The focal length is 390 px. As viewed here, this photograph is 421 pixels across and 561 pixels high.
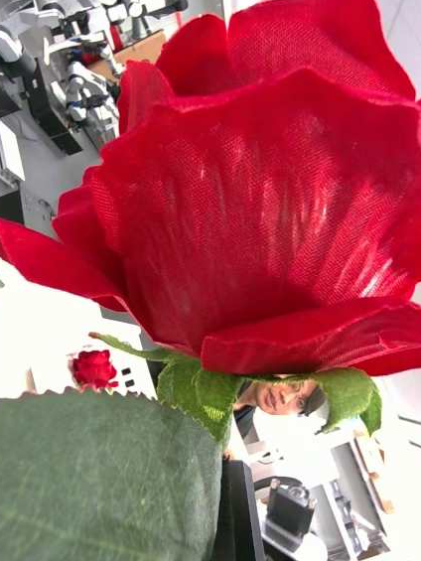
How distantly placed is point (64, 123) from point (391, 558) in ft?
17.973

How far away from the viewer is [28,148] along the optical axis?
285.3 centimetres

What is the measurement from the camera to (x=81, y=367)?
678mm

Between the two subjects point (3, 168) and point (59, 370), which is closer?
point (59, 370)

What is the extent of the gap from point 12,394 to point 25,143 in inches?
110.85

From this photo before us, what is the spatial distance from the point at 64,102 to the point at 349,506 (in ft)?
16.961

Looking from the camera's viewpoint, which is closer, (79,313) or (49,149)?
(79,313)

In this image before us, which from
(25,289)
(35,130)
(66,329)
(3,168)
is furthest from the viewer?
(35,130)

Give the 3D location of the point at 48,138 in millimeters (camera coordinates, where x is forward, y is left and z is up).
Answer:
(3403, 1438, 1261)

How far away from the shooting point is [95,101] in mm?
3505

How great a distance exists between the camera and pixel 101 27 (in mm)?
2195

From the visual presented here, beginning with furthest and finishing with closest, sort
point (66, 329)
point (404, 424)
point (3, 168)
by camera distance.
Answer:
point (404, 424)
point (3, 168)
point (66, 329)

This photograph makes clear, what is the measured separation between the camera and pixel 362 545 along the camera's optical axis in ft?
13.715

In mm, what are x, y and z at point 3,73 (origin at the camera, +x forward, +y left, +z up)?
(2454, 1333, 1334)

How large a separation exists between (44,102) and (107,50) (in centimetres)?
95.9

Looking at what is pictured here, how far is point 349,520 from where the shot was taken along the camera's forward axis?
4281 mm

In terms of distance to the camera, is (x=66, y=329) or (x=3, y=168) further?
(x=3, y=168)

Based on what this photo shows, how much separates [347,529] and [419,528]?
0.795 meters

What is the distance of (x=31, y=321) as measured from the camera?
63.6cm

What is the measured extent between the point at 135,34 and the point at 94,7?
319.9cm

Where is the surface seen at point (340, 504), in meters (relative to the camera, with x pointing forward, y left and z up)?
(4.351, -1.447, -2.512)

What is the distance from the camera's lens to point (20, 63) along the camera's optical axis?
2444 millimetres

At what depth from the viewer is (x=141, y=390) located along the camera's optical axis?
79.3 centimetres
